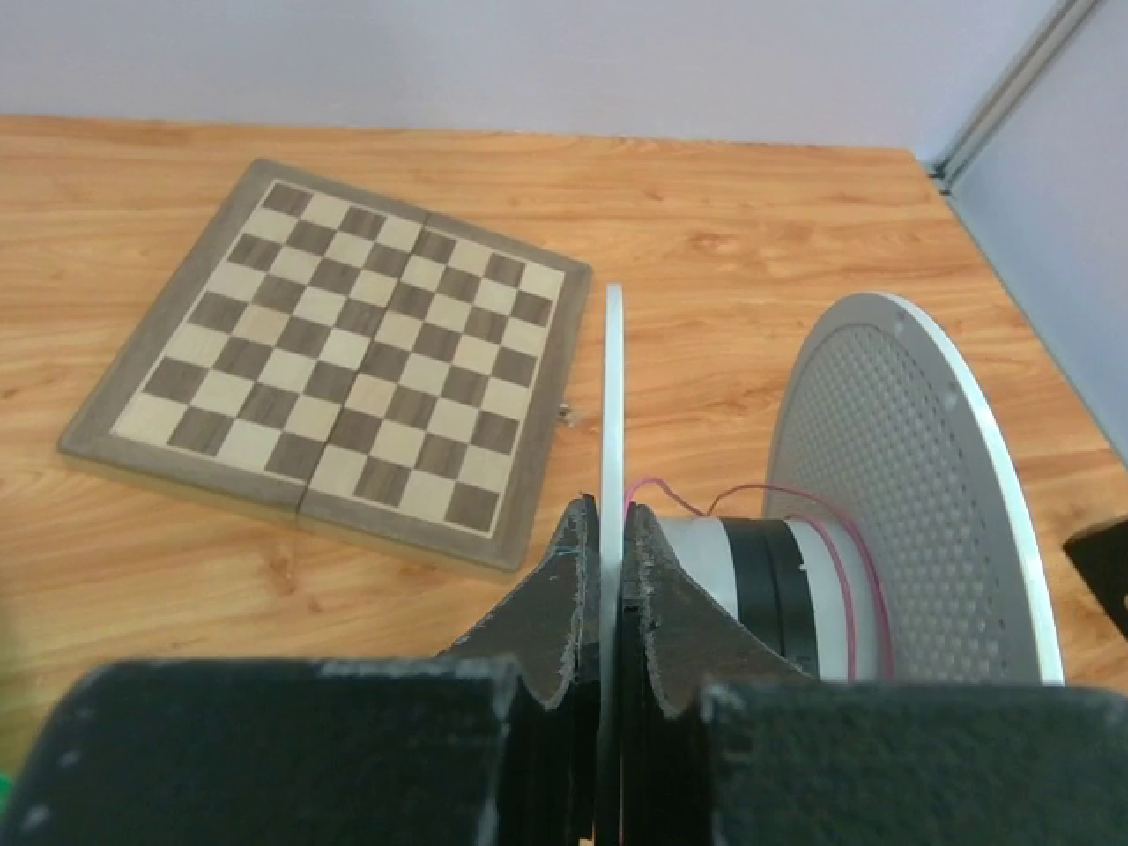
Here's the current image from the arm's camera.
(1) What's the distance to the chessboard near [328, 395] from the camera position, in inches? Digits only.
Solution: 20.3
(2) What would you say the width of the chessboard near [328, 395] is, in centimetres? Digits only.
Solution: 28.4
